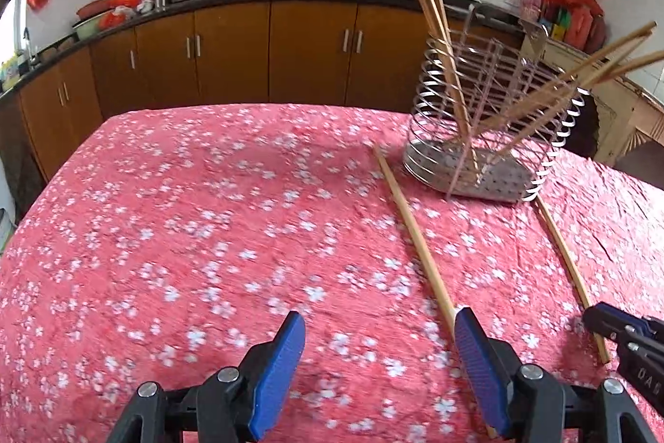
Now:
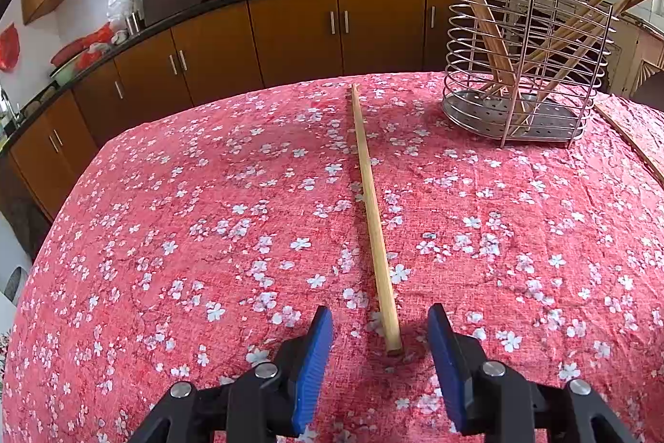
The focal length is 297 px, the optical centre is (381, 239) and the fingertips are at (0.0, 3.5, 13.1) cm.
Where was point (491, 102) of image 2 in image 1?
[452, 154]
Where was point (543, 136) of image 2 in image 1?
[490, 194]
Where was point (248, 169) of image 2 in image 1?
[223, 180]
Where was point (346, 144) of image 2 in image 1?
[308, 174]
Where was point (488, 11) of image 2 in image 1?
[456, 79]
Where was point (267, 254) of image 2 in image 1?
[220, 257]
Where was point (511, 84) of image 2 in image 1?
[466, 144]
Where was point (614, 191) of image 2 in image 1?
[548, 255]
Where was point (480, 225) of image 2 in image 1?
[398, 267]
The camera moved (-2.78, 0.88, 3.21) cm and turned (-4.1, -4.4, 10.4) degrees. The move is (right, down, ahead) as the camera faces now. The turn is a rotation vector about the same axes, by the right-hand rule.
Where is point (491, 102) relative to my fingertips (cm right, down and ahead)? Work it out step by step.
Match in image 1: (452, 154)
Lens distortion: too large to triangulate
Estimated depth ≈ 24.4 cm
Right of the camera ≈ 10.3 cm
Down from the camera ≈ -12.9 cm
Offset = (right, down, depth) − fingertips = (10.3, -12.9, 24.4) − (0.0, 3.5, 13.1) = (10.3, -16.4, 11.3) cm
Between the fingers? no
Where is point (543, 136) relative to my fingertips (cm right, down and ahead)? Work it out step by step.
Match in image 1: (490, 194)
Lens distortion: too large to triangulate
Estimated depth ≈ 21.4 cm
Right of the camera ≈ 13.7 cm
Down from the camera ≈ -8.7 cm
Offset = (right, down, depth) − fingertips = (13.7, -8.7, 21.4) − (0.0, 3.5, 13.1) = (13.7, -12.2, 8.3) cm
Between the fingers? no
